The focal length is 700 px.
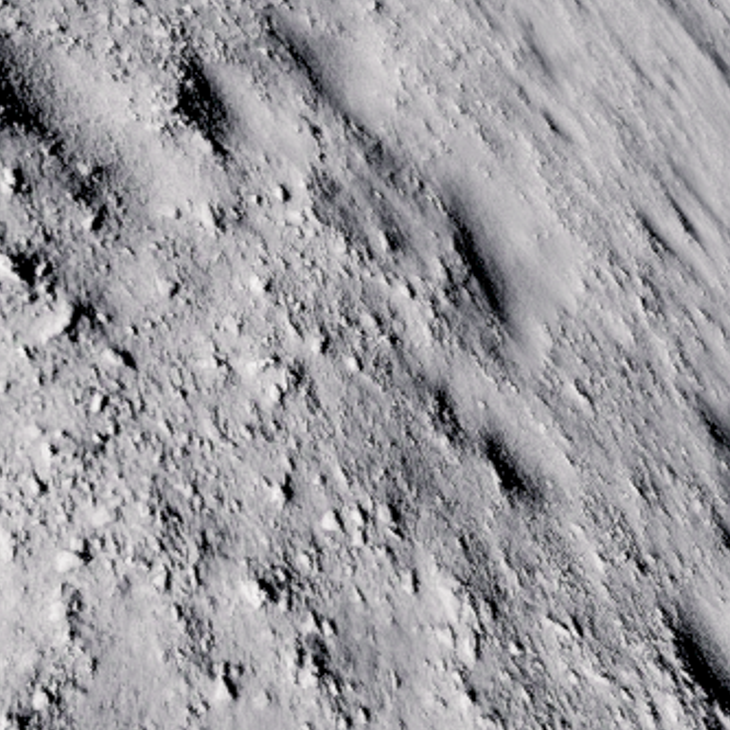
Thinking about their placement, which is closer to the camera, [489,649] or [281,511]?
[281,511]

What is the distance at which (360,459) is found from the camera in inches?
113

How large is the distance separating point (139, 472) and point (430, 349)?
1746 millimetres

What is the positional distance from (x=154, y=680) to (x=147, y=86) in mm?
2459

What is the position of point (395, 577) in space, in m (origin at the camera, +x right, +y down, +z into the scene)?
(0.10, 0.74, 2.71)

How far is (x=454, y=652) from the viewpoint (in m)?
2.73

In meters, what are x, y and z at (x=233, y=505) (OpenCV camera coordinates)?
(-0.44, 0.44, 2.38)

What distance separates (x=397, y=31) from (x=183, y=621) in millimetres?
4662

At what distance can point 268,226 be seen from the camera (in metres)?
3.19

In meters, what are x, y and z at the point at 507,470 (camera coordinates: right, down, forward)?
(0.65, 0.46, 3.48)

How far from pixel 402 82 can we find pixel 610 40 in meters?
5.94

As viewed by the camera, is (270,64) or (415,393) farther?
(270,64)

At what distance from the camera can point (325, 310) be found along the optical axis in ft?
10.4

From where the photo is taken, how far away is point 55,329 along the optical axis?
2.22 meters

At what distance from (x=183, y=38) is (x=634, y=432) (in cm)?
351

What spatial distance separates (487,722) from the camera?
8.81 ft

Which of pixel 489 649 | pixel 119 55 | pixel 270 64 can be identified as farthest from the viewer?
pixel 270 64

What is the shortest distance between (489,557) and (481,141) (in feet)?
10.8

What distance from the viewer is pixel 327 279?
3287 millimetres

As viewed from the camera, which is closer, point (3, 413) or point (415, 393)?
point (3, 413)

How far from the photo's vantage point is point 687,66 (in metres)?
11.6

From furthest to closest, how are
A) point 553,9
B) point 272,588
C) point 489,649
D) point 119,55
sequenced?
point 553,9 > point 119,55 > point 489,649 > point 272,588

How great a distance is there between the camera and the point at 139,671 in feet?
6.43
